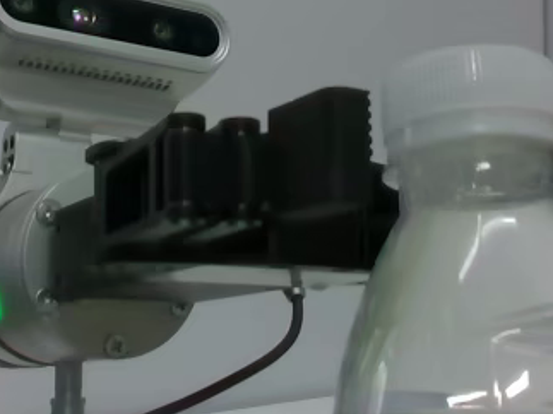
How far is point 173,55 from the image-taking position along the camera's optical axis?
31.7 cm

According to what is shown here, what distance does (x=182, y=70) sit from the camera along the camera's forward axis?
32.1 centimetres

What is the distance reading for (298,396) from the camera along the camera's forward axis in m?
0.84

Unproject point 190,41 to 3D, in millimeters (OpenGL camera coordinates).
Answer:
(-27, 52, -322)

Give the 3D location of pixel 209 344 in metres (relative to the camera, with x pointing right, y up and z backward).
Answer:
(-0.052, -0.108, -0.813)

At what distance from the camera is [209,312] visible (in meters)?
0.81

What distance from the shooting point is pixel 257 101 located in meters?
0.79

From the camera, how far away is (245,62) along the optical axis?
0.78 meters

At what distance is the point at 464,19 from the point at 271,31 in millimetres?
160

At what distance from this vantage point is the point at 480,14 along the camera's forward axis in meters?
0.83

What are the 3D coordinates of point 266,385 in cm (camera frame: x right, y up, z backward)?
(-0.8, -14.3, -82.9)

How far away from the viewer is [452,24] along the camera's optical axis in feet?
2.70

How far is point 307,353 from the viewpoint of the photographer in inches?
32.80
